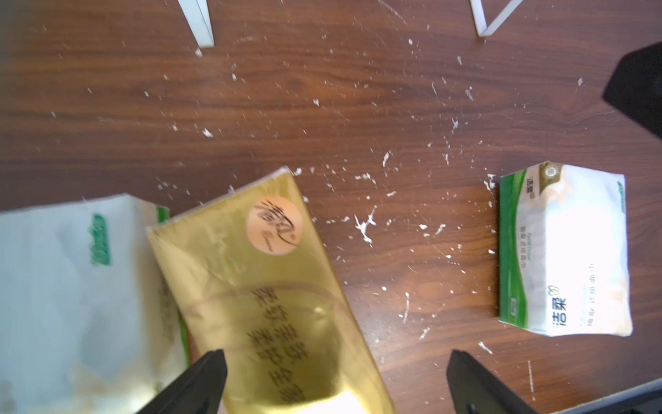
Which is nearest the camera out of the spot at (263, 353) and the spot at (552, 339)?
the spot at (263, 353)
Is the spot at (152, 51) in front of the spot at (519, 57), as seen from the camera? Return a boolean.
true
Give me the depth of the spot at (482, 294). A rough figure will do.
about 23 centimetres
